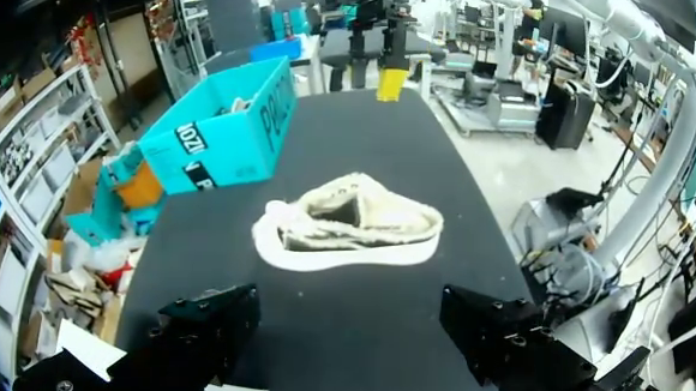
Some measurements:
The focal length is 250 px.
Looking at a see-through print of this image from the printed side, is the sneaker at (388,236) to the left or right of the shoebox at (207,143)? right
Scanning the image column by column from right to left, which do you reach first, the shoebox at (207,143) or the sneaker at (388,236)? the sneaker
If you read the image row by row starting at the top edge, which of the shoebox at (207,143) or the sneaker at (388,236) comes up first? the shoebox
